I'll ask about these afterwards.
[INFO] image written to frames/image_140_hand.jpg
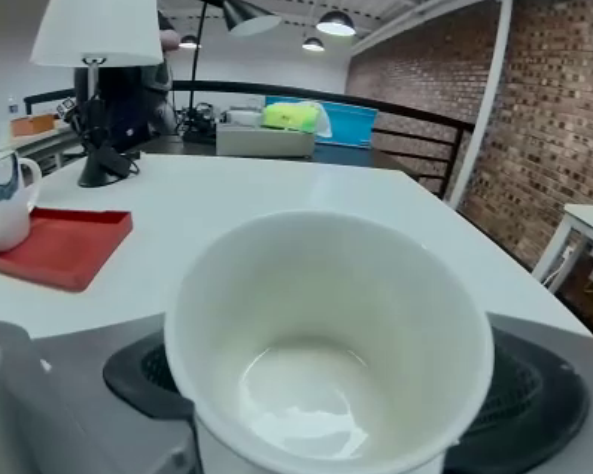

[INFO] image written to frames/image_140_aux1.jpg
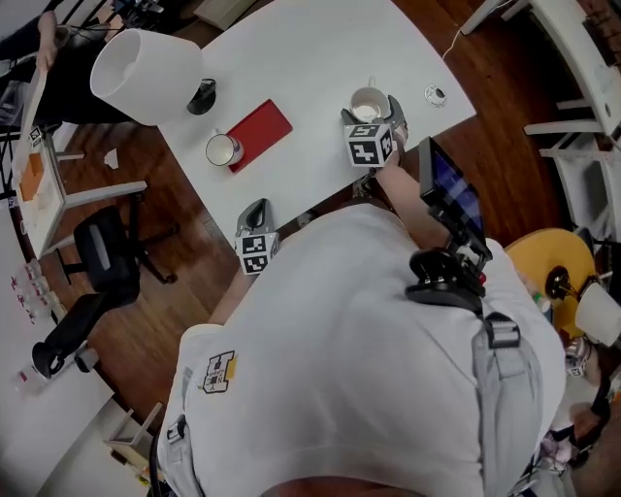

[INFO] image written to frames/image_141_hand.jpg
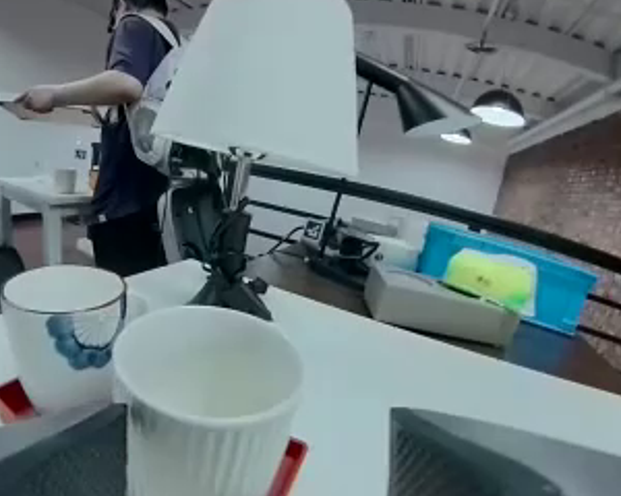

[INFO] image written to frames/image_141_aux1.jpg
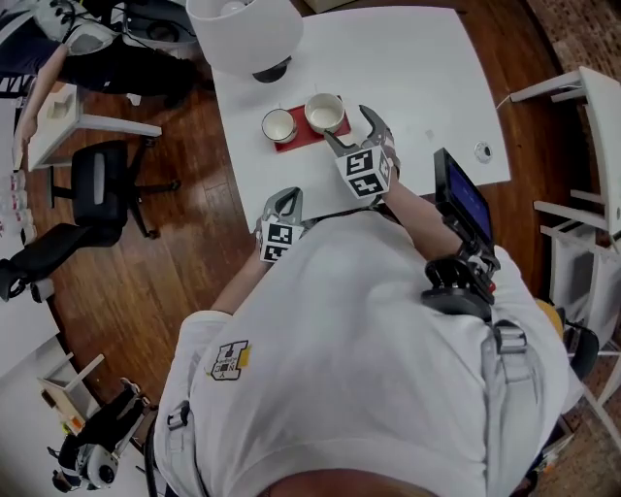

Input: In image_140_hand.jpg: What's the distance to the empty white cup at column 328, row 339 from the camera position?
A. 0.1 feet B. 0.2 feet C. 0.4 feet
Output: C
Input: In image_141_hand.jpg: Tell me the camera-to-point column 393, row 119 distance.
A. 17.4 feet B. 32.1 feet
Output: A
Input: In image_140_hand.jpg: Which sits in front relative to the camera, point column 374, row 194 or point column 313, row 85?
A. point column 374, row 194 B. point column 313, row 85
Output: A
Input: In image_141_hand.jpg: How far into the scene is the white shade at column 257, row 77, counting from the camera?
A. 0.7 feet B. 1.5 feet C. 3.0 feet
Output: A
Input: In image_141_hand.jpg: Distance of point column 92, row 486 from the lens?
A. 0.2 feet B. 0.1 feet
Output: A
